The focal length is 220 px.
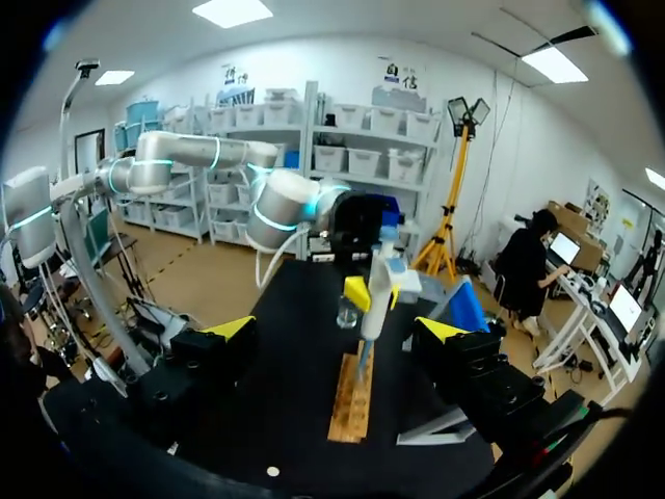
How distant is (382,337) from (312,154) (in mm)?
1771

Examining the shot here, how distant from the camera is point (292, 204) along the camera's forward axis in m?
0.40

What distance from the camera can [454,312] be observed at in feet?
1.33

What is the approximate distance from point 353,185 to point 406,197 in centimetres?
62.4

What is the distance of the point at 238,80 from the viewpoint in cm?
198.2

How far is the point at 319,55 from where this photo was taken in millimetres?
1790

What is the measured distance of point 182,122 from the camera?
1.78 meters

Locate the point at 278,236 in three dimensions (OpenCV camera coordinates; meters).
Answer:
(-0.116, -0.013, 0.430)

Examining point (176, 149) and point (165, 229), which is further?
point (165, 229)

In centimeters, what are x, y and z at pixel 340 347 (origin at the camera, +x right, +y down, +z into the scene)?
(0.9, 28.8, 55.5)

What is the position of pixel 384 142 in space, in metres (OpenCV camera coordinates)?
(0.489, -1.022, 2.046)

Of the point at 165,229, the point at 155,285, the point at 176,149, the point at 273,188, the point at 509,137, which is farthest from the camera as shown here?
the point at 165,229

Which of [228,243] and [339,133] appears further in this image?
[228,243]

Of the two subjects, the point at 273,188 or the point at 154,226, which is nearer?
the point at 273,188

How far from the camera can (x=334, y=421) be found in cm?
34.7

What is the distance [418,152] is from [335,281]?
135.4cm

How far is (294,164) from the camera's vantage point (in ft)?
6.40

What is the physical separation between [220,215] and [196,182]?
564 mm

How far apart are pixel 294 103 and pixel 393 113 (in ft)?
3.03

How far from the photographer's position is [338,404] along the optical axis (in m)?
0.39

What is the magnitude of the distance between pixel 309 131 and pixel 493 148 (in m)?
2.07

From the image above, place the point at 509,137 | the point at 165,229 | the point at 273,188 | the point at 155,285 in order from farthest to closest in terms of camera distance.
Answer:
the point at 165,229
the point at 509,137
the point at 155,285
the point at 273,188

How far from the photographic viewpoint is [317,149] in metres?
1.83
